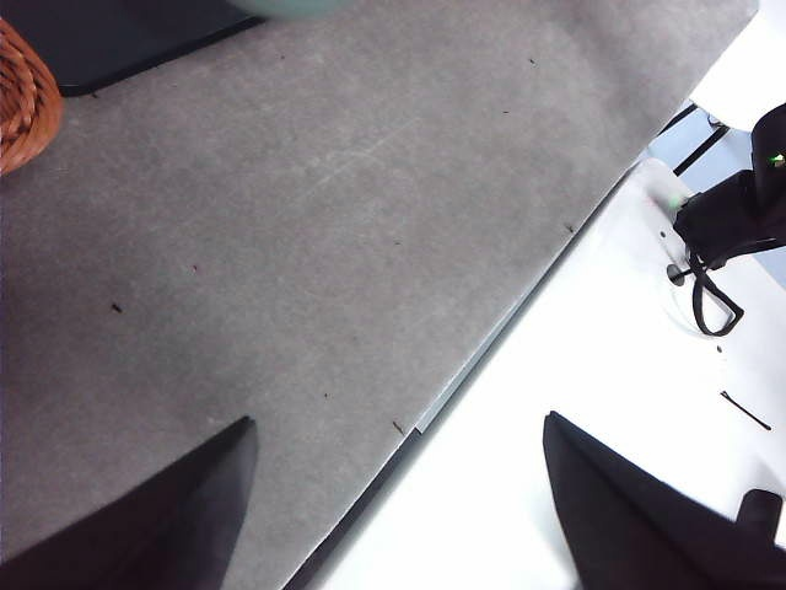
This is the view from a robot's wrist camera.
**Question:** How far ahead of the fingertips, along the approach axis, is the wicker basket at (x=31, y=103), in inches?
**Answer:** 5.2 in in the pointing direction.

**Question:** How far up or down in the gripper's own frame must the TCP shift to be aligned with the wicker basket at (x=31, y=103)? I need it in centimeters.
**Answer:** Go 6.4 cm up.

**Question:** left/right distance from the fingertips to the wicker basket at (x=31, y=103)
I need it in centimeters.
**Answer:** Probably 15.0 cm to the left.

